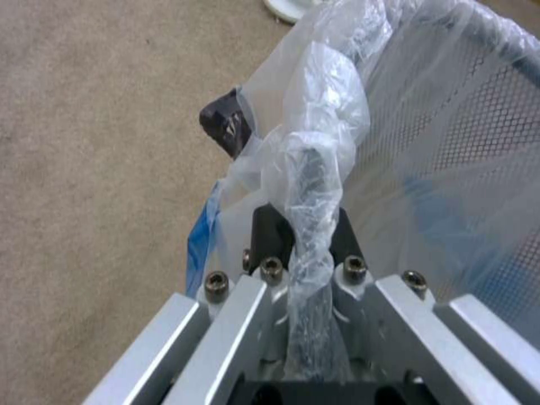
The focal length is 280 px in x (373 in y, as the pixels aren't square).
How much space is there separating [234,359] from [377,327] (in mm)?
46

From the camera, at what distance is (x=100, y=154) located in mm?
461

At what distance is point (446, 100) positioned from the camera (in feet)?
0.600

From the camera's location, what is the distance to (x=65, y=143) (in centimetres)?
45.3

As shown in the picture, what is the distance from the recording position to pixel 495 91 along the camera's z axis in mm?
173

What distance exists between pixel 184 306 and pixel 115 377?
23mm

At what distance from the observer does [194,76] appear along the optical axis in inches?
22.35

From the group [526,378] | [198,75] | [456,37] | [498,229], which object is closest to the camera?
[526,378]

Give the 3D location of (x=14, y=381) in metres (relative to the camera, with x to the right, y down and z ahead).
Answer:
(-0.310, 0.158, 0.328)

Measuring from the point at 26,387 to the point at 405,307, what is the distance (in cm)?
44.0

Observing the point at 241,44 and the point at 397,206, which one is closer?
the point at 397,206

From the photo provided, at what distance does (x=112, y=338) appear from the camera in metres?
0.366

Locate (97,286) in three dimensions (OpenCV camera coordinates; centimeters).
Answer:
(-24.8, 8.6, 38.5)

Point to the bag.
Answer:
(315, 169)

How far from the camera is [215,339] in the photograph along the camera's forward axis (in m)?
0.071

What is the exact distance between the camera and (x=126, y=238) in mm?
419

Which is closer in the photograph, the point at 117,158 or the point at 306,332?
the point at 306,332
